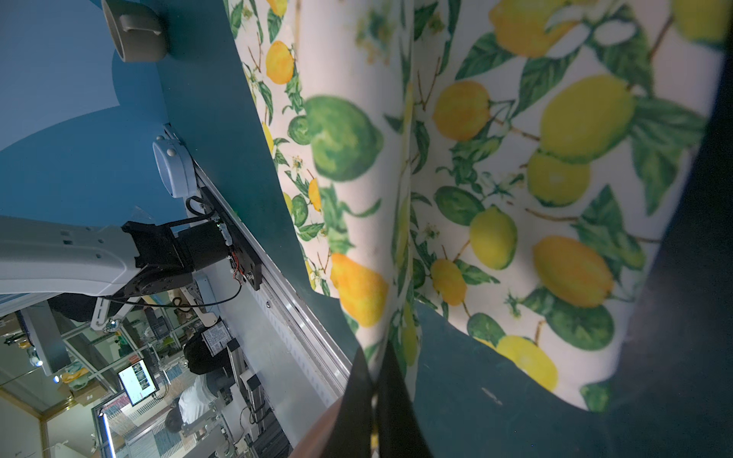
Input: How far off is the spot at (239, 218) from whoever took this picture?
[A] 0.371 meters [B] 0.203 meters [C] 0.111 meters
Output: A
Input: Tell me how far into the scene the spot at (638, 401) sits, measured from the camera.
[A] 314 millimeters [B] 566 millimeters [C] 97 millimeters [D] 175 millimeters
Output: C
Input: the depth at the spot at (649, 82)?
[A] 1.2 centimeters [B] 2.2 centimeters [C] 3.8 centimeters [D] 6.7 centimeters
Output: D
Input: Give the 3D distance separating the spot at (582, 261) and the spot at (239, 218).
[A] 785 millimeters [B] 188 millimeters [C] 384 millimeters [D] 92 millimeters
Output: C
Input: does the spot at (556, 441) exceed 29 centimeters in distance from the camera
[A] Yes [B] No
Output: B
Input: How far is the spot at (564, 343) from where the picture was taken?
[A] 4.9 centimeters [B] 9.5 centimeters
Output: B
